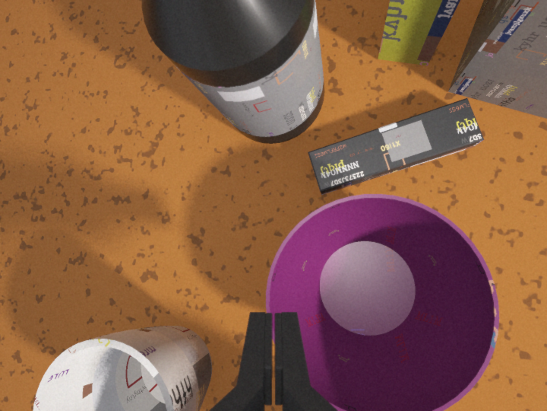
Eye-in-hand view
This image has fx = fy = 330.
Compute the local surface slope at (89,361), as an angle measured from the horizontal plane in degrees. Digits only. 82
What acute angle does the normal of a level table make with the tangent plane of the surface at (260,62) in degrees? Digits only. 0
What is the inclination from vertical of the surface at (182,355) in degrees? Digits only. 9
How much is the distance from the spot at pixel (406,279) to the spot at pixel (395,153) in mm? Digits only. 70
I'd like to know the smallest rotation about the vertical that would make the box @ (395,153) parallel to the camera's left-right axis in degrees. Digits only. 16
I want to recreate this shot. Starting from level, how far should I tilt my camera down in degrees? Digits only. 77
